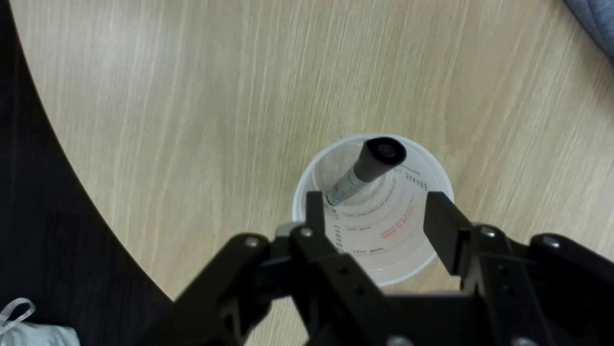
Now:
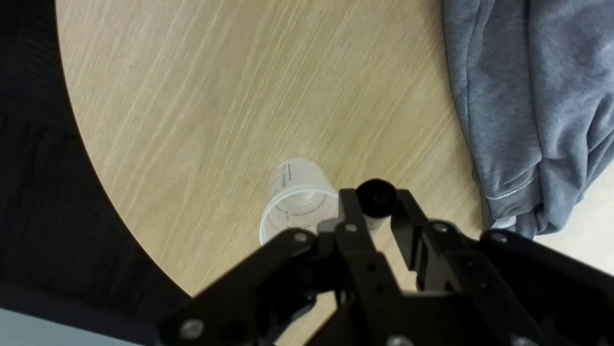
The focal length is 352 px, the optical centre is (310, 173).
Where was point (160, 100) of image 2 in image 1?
[154, 105]
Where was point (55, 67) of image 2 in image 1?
hidden
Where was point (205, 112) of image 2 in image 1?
[210, 105]
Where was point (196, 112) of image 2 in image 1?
[199, 108]
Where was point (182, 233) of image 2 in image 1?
hidden
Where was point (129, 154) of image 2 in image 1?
[135, 186]
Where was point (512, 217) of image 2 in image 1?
out of view
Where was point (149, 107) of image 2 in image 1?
[143, 118]
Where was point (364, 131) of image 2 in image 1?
[428, 70]
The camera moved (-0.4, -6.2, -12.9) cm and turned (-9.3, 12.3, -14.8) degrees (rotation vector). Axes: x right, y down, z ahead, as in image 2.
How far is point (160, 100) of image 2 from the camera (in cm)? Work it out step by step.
Same point in image 1: (154, 105)
Lens distortion: small
With the camera's turn undone = (154, 105) rotated by (9.3, -12.3, 14.8) degrees = (76, -27)
Disparity in y = -27 − 100 = -127 px
Pixels from centre = -27 − 173 = -200 px
Depth = (focal length × move down − pixels from centre × move ahead) ÷ disparity = (352 × (-6.2) − (-200) × (-12.9)) ÷ (-127) = (-2182.4 − 2580) ÷ (-127) = -4762.4 ÷ (-127) = 37.5 cm
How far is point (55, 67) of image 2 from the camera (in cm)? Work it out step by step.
Same point in image 1: hidden, so can't triangulate
Depth by eye ≈ 102.1 cm
